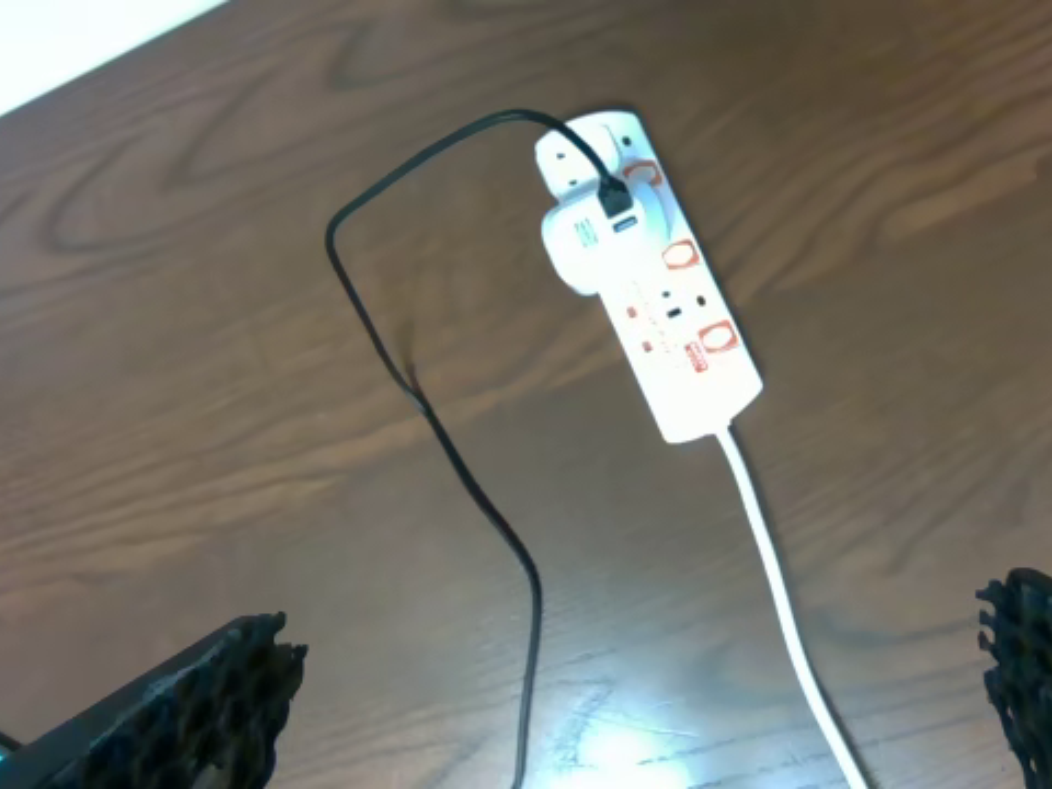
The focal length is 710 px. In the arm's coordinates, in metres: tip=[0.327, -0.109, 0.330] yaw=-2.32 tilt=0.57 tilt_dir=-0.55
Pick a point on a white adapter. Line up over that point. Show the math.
White adapter: at (627, 259)
Where the gripper would land: (680, 522)
Error right in the picture ~ -0.026 m
Error up in the picture ~ 0.145 m
Picture right, in the arm's axes = (cos(yaw), sin(yaw)) = (cos(-2.32), sin(-2.32)) = (-0.681, -0.732)
Picture up, in the arm's axes = (-sin(yaw), cos(yaw)) = (0.732, -0.681)
Move = error right * picture right + error up * picture up = -0.026 * (-0.681, -0.732) + 0.145 * (0.732, -0.681) = (0.124, -0.080) m
New position = tip + move = (0.327, -0.109) + (0.124, -0.080) = (0.451, -0.189) m
Distance to move = sqrt(0.124**2 + (-0.080)**2) = 0.148 m
Lined up to begin with (within 0.02 m)? 0.148 >= 0.02, so no
